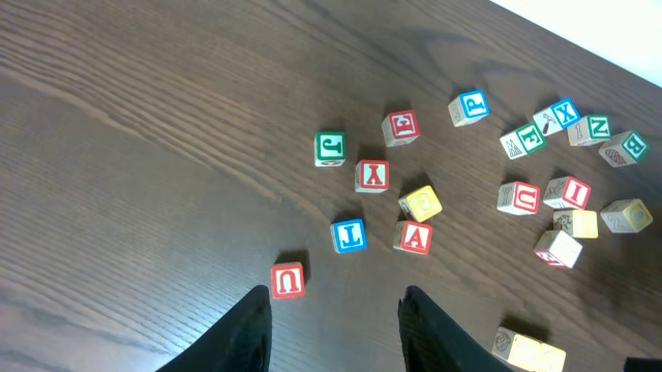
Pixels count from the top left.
[request] To list the yellow block at (639, 218) ahead of the blue block at (348, 230) when naming things across the image from one edge to the other, which edge, right or left, do you begin at?
[reply] Right.
[request] Which side of the image centre is crowded by the yellow block at (639, 218), right or left?
[reply] Right.
